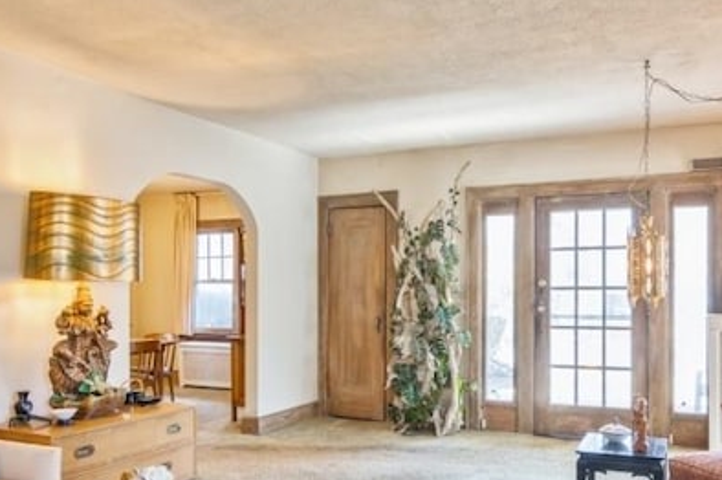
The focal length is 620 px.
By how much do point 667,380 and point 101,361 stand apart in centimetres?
408

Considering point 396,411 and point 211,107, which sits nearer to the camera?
point 211,107

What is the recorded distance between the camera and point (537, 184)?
5305mm

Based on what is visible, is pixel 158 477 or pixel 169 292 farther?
pixel 169 292

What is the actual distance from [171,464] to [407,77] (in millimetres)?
2762

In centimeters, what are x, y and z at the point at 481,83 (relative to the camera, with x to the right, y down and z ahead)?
(77, -98, 395)

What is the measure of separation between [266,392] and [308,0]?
12.0 ft

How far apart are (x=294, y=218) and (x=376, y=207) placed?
0.79 m

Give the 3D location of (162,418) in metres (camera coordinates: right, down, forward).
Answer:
(-1.17, 1.07, 3.85)

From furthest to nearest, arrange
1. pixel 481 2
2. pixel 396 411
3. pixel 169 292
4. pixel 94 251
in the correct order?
pixel 169 292 > pixel 396 411 > pixel 94 251 > pixel 481 2

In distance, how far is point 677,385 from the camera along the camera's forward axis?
183 inches

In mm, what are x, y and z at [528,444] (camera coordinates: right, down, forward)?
(1371, 1674, 4877)

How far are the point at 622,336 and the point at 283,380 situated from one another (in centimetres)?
304

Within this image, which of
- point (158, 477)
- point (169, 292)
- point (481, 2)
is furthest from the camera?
point (169, 292)

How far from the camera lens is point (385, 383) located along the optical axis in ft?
19.3

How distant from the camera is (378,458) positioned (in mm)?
4630

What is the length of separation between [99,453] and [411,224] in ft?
10.9

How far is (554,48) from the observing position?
332 centimetres

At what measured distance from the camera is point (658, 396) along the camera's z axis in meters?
4.67

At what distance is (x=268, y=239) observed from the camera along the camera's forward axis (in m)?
5.77

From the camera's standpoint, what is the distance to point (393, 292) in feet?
19.5

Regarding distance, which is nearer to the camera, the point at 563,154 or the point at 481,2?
the point at 481,2

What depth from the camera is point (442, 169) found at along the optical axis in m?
5.80
